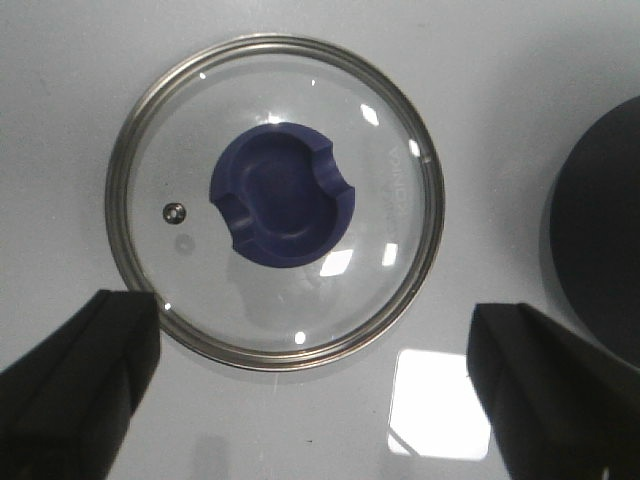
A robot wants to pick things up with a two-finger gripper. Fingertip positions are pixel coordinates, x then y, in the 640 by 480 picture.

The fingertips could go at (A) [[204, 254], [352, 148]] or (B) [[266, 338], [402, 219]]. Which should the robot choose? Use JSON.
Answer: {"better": "A", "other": "slips"}

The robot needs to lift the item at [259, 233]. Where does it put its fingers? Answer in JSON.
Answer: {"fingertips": [[193, 179], [366, 223]]}

